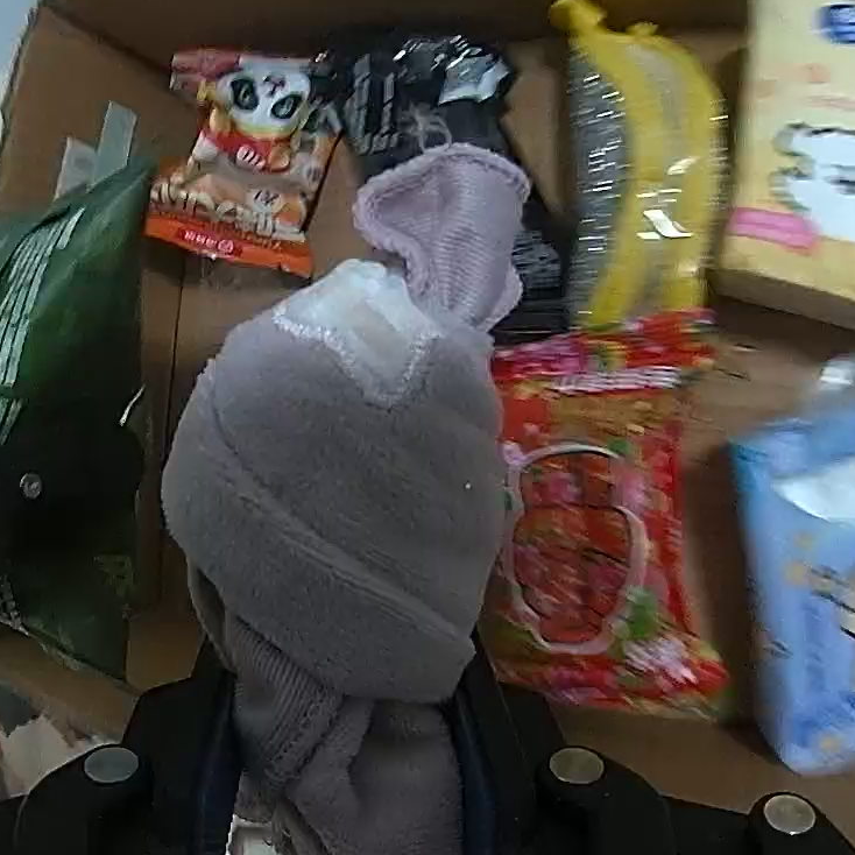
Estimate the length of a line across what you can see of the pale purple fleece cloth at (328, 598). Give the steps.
True span ~ 3.9 cm
Edge pixels: (192, 595), (480, 602)
Span in the image = sqrt((480 - 192)**2 + (602 - 595)**2) = 288 px
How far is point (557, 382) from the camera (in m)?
0.198
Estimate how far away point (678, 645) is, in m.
0.184
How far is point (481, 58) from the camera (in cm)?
21.8
